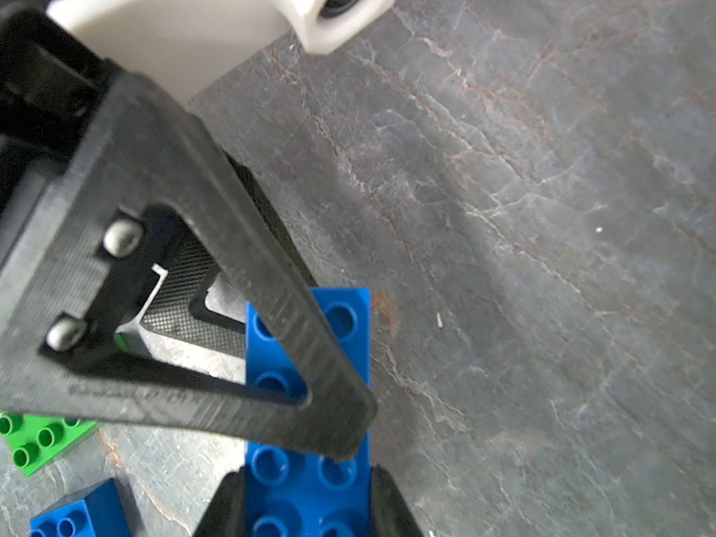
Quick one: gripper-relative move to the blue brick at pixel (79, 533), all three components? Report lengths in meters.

0.105 metres to the left, 0.085 metres down, 0.040 metres forward

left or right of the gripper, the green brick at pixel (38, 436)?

left

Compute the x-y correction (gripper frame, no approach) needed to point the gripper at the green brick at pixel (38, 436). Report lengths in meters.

0.123 metres to the left, 0.048 metres down

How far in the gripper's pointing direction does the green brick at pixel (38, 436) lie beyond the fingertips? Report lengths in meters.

0.058 metres

